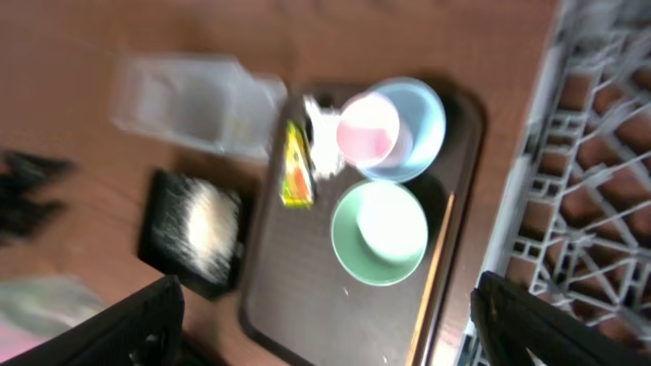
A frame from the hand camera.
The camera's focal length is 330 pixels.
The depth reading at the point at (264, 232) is 53.5 centimetres.
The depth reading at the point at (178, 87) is 69.4 centimetres.
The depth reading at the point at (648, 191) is 29.5 centimetres.
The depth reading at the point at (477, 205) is 37.8 centimetres.
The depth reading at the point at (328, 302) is 46.3 centimetres.
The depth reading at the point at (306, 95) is 51.8 centimetres.
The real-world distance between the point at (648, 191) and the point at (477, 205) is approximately 14.3 centimetres.
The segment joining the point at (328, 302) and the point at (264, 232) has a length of 15.2 centimetres.
